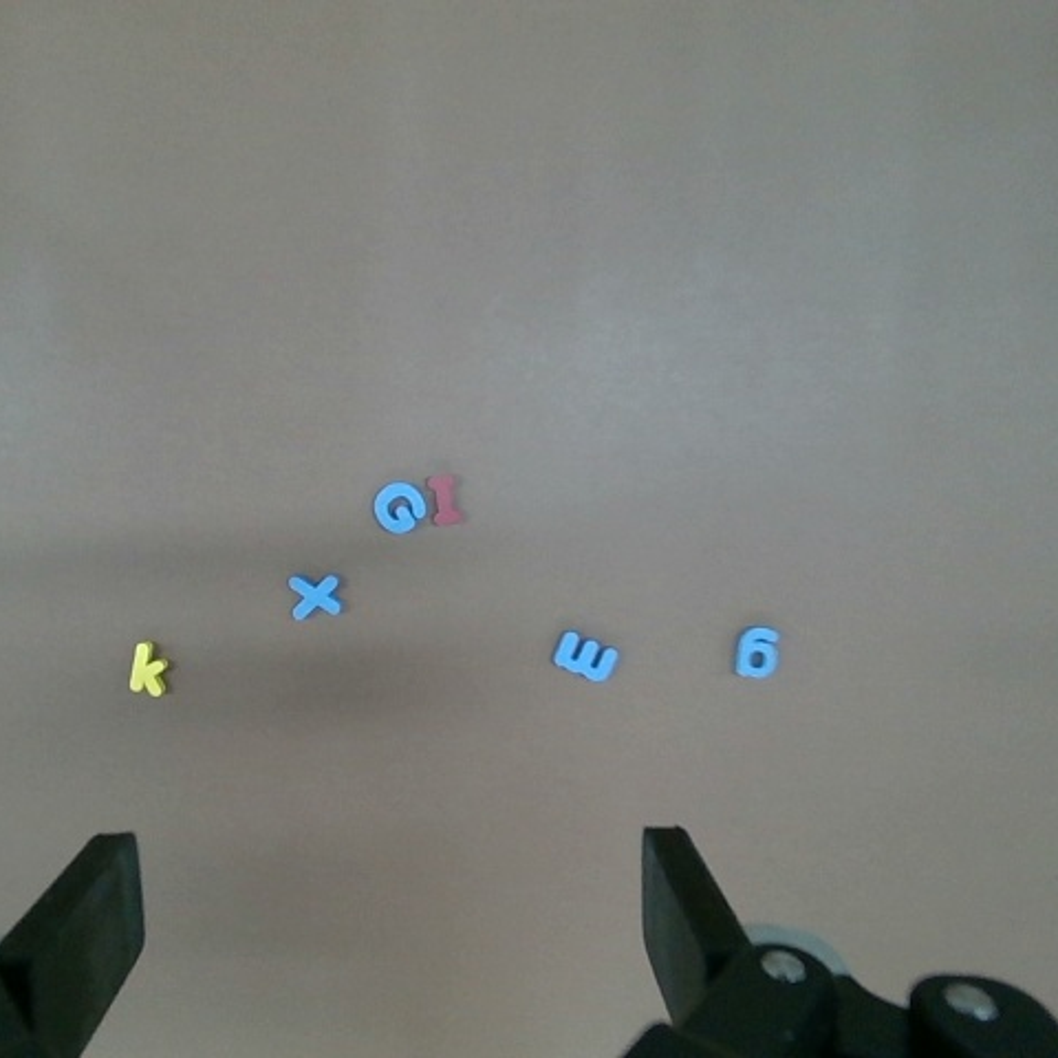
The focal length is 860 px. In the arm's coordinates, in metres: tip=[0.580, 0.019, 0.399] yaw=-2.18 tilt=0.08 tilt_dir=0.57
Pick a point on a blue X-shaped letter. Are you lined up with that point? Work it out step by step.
Blue X-shaped letter: pixel (320, 596)
Spot straight below the gripper: (472, 571)
Error right in the image ≈ -0.099 m
Error up in the image ≈ -0.014 m
Image right, in the arm's axes = (cos(yaw), sin(yaw)) = (cos(-2.18), sin(-2.18)) = (-0.572, -0.820)
Image up, in the arm's axes = (-sin(yaw), cos(yaw)) = (0.820, -0.572)
Move = error right × image right + error up × image up = -0.099 × (-0.572, -0.820) + (-0.014) × (0.820, -0.572) = (0.045, 0.089) m
Target = tip + move = (0.580, 0.019) + (0.045, 0.089) = (0.625, 0.108) m
Length of the move = √(0.045² + 0.089²) = 0.100 m
Lined up (within 0.02 m)? 0.100 ≥ 0.02, so no
